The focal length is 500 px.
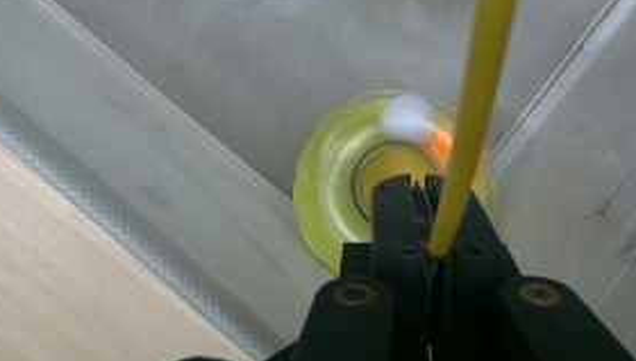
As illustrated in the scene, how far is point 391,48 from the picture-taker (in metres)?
0.284

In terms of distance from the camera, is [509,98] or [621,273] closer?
[621,273]

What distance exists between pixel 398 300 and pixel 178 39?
0.255 meters

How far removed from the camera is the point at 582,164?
0.183 metres

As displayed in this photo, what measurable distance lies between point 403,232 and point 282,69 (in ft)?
0.709

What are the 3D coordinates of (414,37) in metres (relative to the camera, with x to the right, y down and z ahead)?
(0.056, -0.083, 0.282)

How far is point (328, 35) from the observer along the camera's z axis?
0.287 metres

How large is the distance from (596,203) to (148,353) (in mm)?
265

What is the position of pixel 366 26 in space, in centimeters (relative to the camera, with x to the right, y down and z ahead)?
(2.9, -8.9, 28.5)

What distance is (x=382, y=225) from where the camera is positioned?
0.095 meters

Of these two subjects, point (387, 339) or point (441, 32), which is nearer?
point (387, 339)

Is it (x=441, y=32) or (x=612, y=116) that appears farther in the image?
(x=441, y=32)

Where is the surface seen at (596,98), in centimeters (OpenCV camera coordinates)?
(13.1, -3.9, 21.9)

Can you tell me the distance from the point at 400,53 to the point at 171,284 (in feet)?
0.725

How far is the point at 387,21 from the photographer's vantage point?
0.930ft

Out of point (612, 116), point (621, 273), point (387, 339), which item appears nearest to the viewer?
point (387, 339)

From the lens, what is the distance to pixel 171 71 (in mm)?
298

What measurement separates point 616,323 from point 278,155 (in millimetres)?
215

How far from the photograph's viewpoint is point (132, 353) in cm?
30.8

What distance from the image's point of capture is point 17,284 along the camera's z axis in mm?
315

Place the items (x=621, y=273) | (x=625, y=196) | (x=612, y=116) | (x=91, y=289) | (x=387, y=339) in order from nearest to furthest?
(x=387, y=339) → (x=621, y=273) → (x=625, y=196) → (x=612, y=116) → (x=91, y=289)

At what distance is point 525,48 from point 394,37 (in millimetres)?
77

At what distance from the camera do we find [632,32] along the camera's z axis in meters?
0.240
